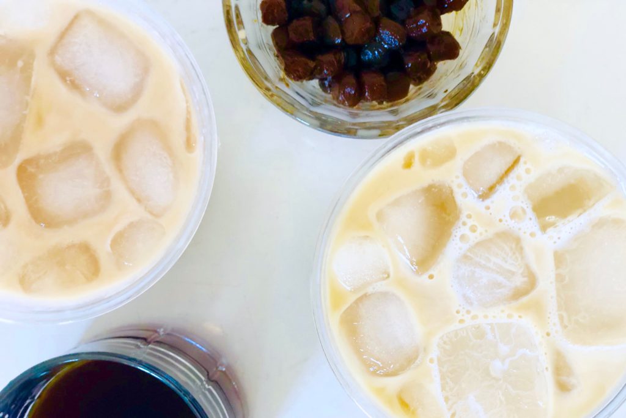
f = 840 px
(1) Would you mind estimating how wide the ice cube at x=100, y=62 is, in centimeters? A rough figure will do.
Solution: about 2 centimetres
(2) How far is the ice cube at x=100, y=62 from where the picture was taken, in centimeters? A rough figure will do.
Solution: about 25 centimetres
